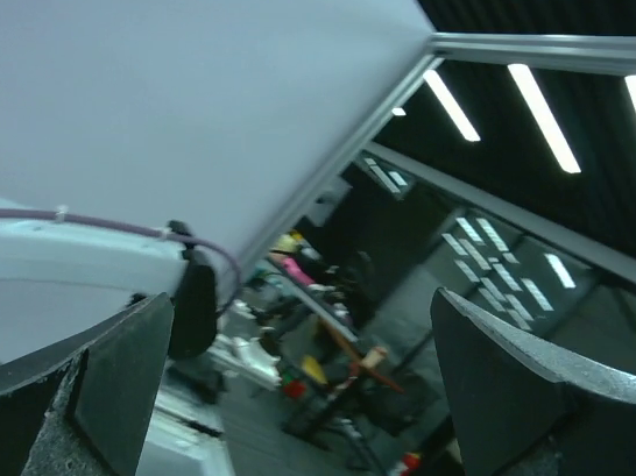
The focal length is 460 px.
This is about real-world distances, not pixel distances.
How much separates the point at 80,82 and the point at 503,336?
690 millimetres

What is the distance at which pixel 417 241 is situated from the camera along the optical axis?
4729 millimetres

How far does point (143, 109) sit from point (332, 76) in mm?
321

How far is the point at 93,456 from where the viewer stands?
93mm

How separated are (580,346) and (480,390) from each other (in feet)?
14.191

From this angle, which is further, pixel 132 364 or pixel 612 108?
pixel 612 108

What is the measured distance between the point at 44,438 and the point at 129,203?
707 millimetres

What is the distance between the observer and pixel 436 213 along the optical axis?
187.31 inches

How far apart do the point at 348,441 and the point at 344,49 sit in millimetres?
3538

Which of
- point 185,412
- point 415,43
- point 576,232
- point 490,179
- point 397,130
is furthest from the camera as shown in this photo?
point 397,130

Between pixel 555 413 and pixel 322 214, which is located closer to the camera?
pixel 555 413

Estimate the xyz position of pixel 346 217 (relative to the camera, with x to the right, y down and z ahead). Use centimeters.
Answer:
(31.3, -23.1, 509.1)

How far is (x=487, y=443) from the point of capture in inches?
4.15

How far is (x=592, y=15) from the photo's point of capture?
2.198 meters

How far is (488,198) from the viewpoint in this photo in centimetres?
442.8

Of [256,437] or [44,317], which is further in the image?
[256,437]

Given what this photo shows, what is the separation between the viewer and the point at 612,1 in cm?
208.0

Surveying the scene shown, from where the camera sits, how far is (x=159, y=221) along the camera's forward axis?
2.504 ft

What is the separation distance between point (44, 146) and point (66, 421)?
67.8cm

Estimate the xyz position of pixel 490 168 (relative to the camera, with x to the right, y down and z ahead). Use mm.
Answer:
(1539, -622, 4115)

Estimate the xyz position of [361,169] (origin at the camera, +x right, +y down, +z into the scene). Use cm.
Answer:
(49.2, -77.8, 522.2)

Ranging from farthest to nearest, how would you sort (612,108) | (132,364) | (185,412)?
1. (612,108)
2. (185,412)
3. (132,364)

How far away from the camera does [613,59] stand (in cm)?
54.6
